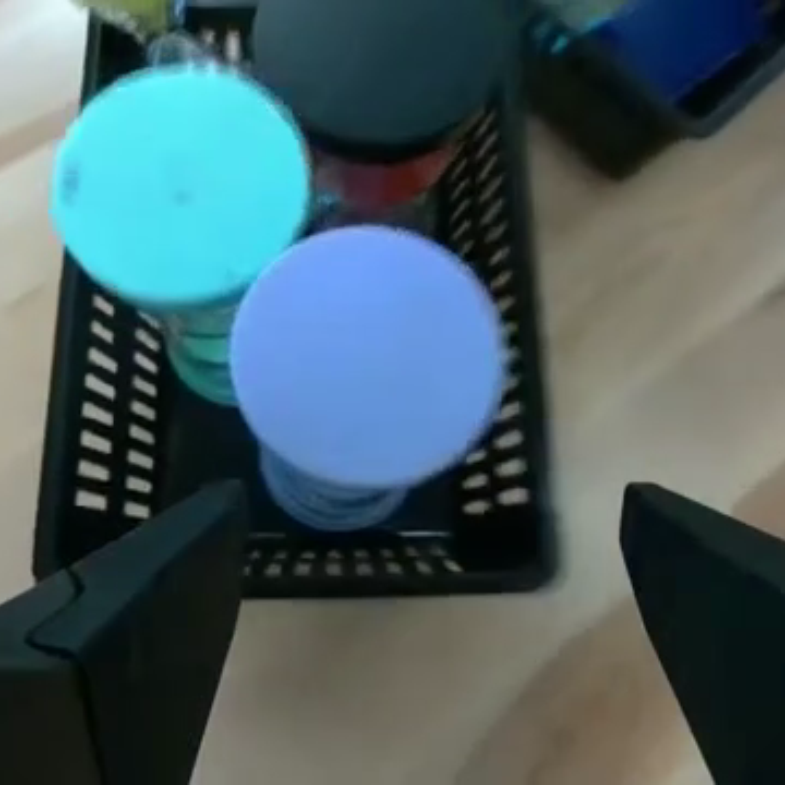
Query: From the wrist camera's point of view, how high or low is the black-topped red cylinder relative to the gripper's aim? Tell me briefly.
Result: 6.9 cm up.
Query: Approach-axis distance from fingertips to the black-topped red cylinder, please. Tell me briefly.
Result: That'd be 4.4 cm.
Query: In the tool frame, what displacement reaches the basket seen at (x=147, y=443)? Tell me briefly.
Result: Go 7.3 cm left, 2.5 cm down and 8.8 cm forward.
